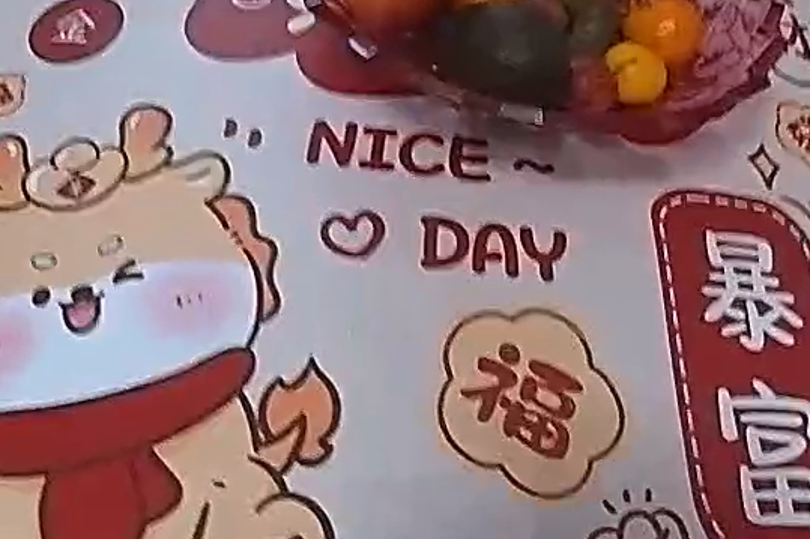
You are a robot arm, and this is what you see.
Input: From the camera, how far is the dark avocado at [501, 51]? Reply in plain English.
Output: The dark avocado at [501, 51] lies at roughly 415 mm from the camera.
